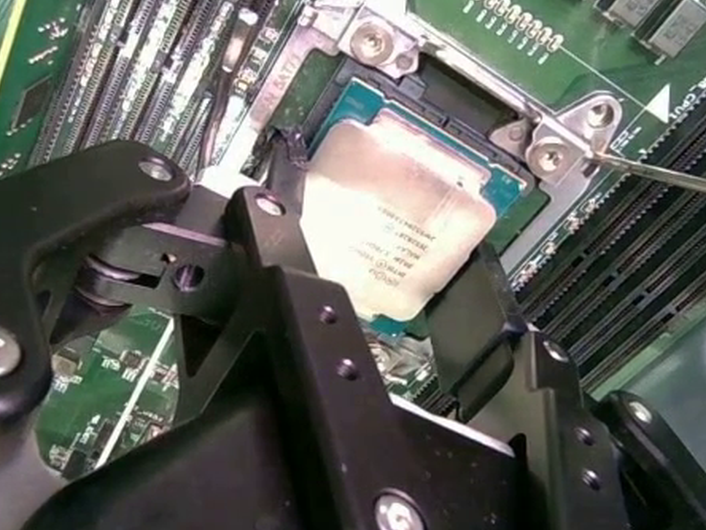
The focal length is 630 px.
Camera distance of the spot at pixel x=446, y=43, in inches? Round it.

5

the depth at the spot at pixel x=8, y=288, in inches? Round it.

3

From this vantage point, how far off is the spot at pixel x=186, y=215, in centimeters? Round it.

11

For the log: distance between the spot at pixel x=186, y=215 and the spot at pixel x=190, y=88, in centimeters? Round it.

4

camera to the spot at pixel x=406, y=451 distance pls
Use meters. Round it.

0.07

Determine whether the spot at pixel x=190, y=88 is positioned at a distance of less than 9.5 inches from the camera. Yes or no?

Yes

